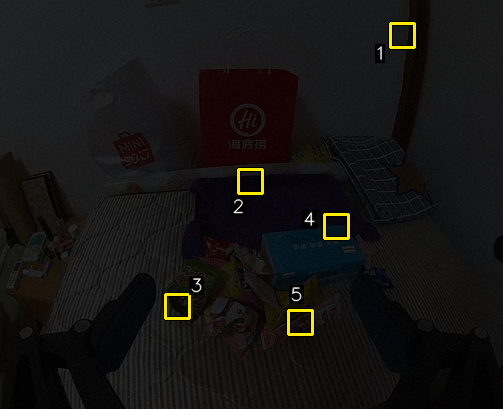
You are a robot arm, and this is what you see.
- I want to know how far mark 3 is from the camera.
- 27.1 cm
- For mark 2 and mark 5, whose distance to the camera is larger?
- Mark 2
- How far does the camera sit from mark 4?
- 39.4 cm
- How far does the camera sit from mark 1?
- 51.2 cm
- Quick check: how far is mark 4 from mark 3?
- 29.1 cm
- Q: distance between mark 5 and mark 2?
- 35.6 cm
